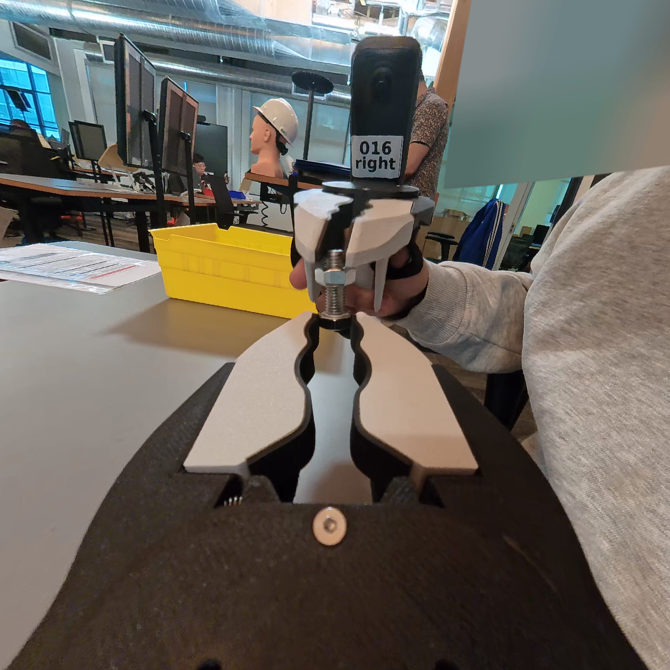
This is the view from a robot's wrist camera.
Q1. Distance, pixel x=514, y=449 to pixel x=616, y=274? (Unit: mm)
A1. ~214 millimeters

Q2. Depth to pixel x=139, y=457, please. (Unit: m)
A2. ~0.066 meters

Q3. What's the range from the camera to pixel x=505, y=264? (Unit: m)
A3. ~4.696 meters

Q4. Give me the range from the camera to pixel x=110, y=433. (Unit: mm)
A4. ~210 millimeters

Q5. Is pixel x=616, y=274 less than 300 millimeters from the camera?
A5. yes

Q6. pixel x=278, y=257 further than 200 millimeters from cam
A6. yes

